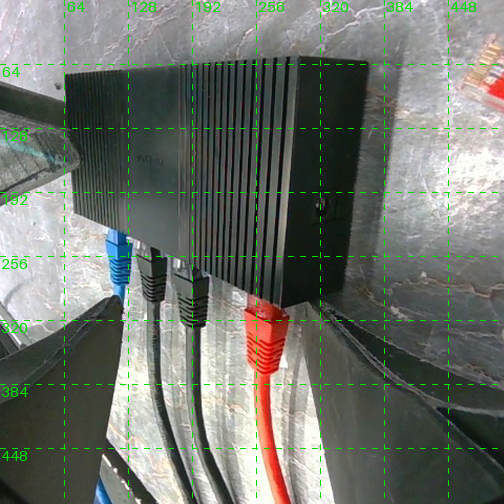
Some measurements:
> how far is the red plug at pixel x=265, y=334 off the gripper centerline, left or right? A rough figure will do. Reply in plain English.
It comes to 2 cm right.
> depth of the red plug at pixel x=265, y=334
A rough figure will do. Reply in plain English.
Maybe 15 cm.
